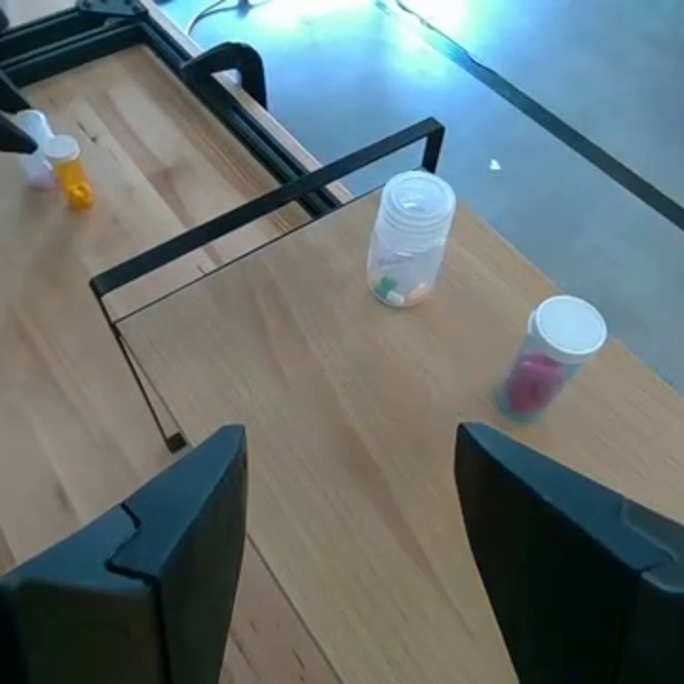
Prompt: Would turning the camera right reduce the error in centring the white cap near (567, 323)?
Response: yes

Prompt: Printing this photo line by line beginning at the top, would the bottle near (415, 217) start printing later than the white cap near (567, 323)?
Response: no

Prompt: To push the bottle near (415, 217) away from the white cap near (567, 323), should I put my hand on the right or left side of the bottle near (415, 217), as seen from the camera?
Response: right

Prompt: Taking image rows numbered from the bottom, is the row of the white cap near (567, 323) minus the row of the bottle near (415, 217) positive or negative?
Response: negative

